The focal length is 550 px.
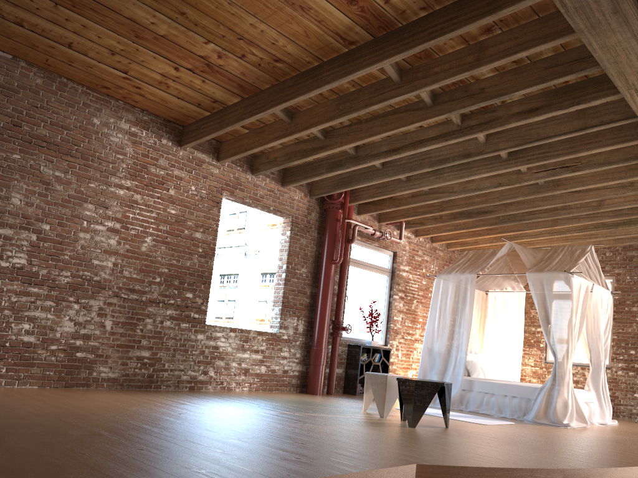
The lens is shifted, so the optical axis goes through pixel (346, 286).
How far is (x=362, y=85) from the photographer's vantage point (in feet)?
19.1

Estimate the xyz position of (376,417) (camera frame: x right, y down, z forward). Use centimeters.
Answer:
(34, 149, 620)

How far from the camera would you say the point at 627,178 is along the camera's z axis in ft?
23.8

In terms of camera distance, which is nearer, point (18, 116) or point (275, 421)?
point (275, 421)

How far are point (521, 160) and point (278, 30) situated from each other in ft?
11.8

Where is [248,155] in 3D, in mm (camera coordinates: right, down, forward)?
(-1408, -1877, 7893)

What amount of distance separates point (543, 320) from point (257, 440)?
5189 millimetres

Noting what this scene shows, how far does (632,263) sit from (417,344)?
4.34 m

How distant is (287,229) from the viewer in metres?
8.54

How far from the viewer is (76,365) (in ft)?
20.1

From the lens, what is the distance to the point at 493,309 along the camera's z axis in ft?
33.8

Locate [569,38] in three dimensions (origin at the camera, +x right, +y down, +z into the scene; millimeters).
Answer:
(1774, -1984, 4398)

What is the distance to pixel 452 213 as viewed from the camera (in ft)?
31.9

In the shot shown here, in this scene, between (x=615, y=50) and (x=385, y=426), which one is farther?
(x=385, y=426)

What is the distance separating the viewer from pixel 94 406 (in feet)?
16.1

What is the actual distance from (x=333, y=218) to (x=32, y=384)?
4806 millimetres

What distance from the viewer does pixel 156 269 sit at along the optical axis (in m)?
6.83

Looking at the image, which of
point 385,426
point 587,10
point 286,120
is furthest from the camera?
point 286,120

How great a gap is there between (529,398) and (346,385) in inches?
118

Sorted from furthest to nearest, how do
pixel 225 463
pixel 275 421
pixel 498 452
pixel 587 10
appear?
pixel 275 421 → pixel 498 452 → pixel 587 10 → pixel 225 463

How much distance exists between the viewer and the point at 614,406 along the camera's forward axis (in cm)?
1022

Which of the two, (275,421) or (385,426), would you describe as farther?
(385,426)

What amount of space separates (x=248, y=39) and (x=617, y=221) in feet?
23.7
